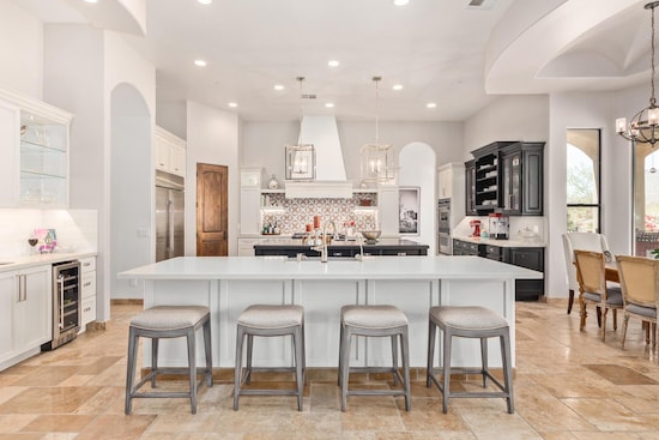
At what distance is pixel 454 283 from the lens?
331cm

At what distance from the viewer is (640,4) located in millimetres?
4343

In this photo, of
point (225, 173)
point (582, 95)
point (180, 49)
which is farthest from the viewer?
point (225, 173)

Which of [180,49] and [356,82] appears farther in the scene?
[356,82]

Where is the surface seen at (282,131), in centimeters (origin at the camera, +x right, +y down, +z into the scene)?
(-102, -191, 901)

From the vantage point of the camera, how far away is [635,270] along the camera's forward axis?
3990 mm

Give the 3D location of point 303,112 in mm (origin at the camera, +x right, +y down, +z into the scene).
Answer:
(-513, -2132, 8293)

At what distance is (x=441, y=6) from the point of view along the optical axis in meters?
4.25

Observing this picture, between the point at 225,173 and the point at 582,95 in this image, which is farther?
the point at 225,173

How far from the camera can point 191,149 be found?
7551 millimetres

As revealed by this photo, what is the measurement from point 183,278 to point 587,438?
2.68 metres

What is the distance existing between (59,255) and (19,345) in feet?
3.18

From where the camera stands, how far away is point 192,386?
8.79ft

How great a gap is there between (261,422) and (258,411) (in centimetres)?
15

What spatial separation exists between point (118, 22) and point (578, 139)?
6325mm

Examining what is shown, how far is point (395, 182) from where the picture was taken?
28.4 ft

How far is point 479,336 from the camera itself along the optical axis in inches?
107

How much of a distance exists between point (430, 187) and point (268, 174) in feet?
15.7

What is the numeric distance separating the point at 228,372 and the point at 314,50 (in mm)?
3944

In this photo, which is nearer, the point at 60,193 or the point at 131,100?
the point at 60,193

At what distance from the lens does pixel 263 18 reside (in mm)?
4477

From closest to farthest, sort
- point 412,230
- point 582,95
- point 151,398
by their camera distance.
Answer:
point 151,398 < point 582,95 < point 412,230

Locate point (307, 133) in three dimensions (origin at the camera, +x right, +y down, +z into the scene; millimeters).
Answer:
(-454, -1751, 8514)
